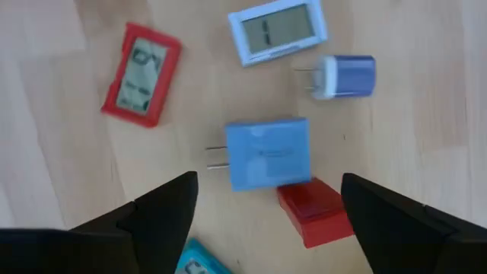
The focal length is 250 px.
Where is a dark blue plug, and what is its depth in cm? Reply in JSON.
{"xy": [346, 76], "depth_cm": 15.9}
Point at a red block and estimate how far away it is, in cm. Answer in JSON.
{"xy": [315, 213], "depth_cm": 14.2}
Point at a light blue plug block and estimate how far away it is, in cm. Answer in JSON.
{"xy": [265, 152], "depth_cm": 16.2}
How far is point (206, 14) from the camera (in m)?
0.176
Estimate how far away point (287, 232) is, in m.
0.201
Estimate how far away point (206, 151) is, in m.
0.188
